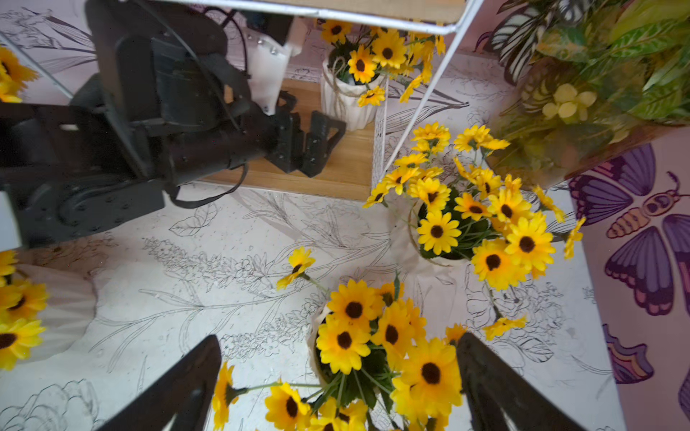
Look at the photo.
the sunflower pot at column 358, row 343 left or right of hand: Right
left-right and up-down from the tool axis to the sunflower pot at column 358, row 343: Right 1.3 cm, down 7.4 cm
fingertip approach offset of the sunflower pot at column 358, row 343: 5.7 cm
